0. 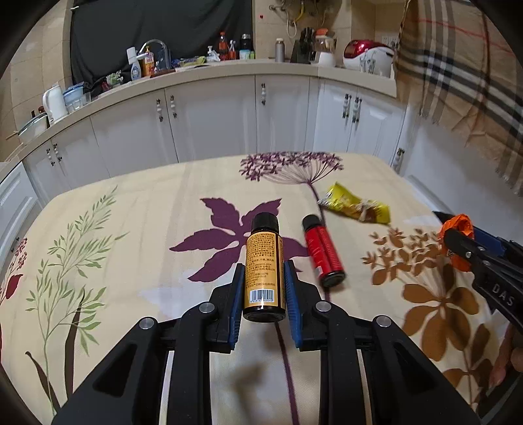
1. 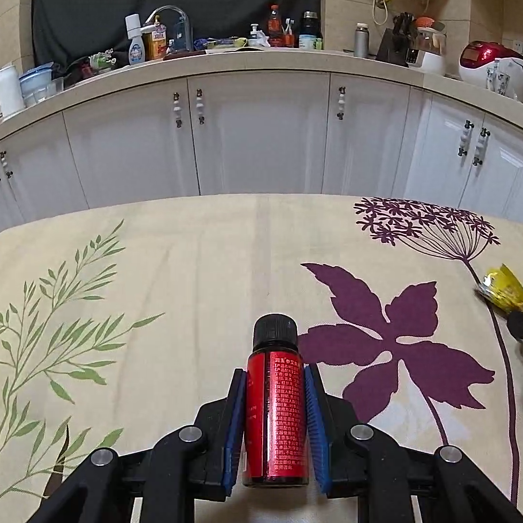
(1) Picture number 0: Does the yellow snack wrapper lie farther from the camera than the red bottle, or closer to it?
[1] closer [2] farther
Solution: [2] farther
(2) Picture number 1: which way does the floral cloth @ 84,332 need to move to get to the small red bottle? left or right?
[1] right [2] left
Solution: [1] right
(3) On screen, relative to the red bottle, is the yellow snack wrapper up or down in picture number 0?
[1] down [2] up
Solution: [2] up
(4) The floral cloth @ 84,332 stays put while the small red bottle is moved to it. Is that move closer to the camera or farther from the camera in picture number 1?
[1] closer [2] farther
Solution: [2] farther
